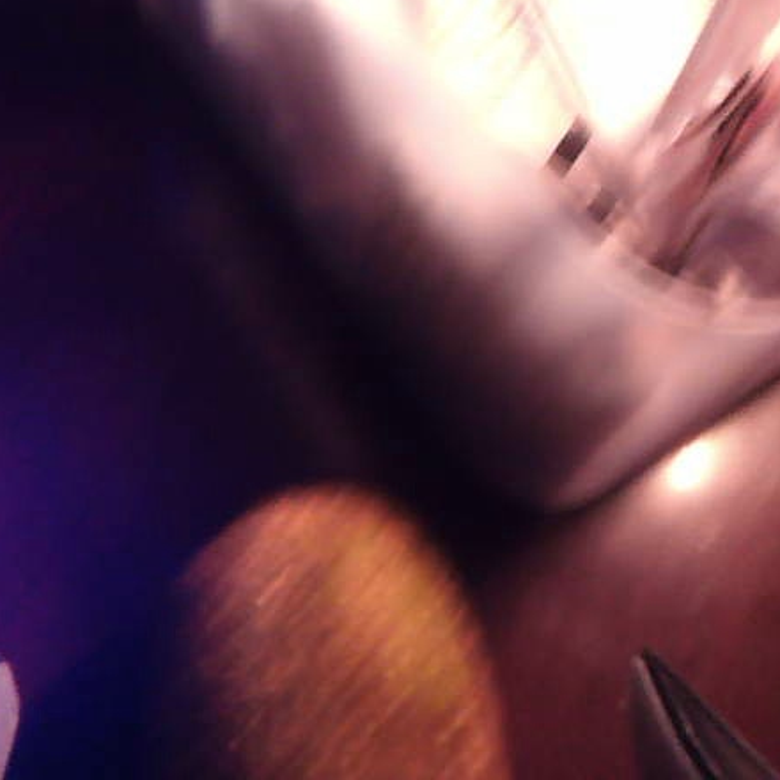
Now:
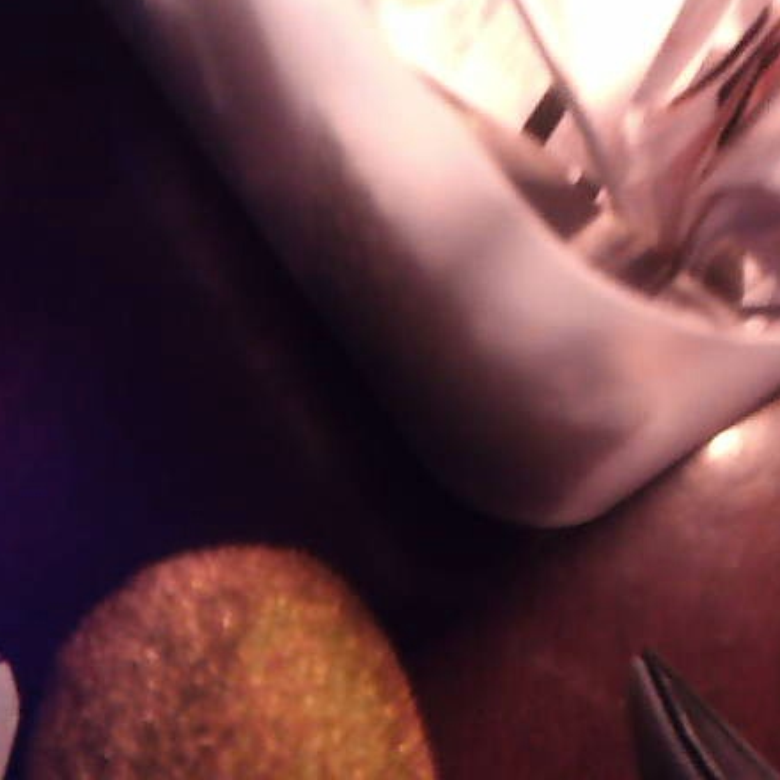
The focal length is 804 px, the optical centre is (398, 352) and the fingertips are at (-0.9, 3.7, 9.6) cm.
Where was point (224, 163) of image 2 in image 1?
[276, 186]
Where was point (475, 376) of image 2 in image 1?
[509, 362]
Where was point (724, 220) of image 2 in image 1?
[712, 236]
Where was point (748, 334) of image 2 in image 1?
[733, 324]
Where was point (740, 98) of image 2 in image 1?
[727, 140]
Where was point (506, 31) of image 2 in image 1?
[536, 81]
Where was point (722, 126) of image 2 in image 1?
[713, 162]
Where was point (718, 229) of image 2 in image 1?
[708, 243]
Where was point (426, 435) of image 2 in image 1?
[454, 422]
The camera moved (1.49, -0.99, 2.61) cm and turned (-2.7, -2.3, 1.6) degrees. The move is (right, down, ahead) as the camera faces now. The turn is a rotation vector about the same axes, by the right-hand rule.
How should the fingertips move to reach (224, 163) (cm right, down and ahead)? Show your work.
Same point in image 1: (276, 186)
Lens distortion: small
Corrected for the turn = (276, 186) rotated by (2.7, 2.3, -1.6) degrees = (303, 150)
Shift in x = 303 - 224 = 79 px
Pixels from centre = 303 - 398 = -95 px
Depth = (focal length · move right - pixels from centre · move ahead) / shift = (804 · 1.49 - (-95) · 2.61) / 79 = (1197.96 - (-247.95)) / 79 = 1445.91 / 79 = 18.3 cm
Right of the camera = (x - centre x) · depth / focal length = (224 - 398) · 18.3 / 804 = -4.0 cm
Down from the camera = (y - centre y) · depth / focal length = (163 - 352) · 18.3 / 804 = -4.3 cm
Offset = (right, down, depth) - fingertips = (-4.0, -4.3, 18.3) - (-0.9, 3.7, 9.6) = (-3.1, -8.0, 8.7) cm
Would closing now pinch that exact spot? no
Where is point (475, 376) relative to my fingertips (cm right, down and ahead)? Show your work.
Same point in image 1: (509, 362)
Lens distortion: small
Corrected for the turn = (509, 362) rotated by (2.7, 2.3, -1.6) degrees = (542, 320)
Shift in x = 542 - 475 = 67 px
Pixels from centre = 542 - 398 = 144 px
Depth = (focal length · move right - pixels from centre · move ahead) / shift = (804 · 1.49 - 144 · 2.61) / 67 = (1197.96 - 375.84) / 67 = 822.12 / 67 = 12.3 cm
Right of the camera = (x - centre x) · depth / focal length = (475 - 398) · 12.3 / 804 = 1.2 cm
Down from the camera = (y - centre y) · depth / focal length = (376 - 352) · 12.3 / 804 = 0.4 cm
Offset = (right, down, depth) - fingertips = (1.2, 0.4, 12.3) - (-0.9, 3.7, 9.6) = (2.1, -3.3, 2.7) cm
Would closing now pinch that exact spot? no
